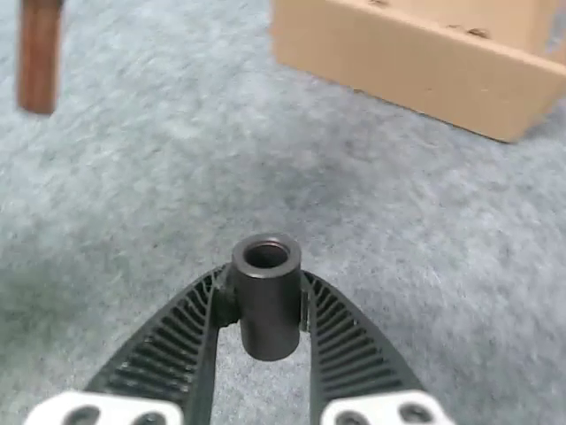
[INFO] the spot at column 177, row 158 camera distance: 265 millimeters
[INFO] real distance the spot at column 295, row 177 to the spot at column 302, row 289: 150 millimeters
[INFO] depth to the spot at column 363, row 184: 265 millimeters
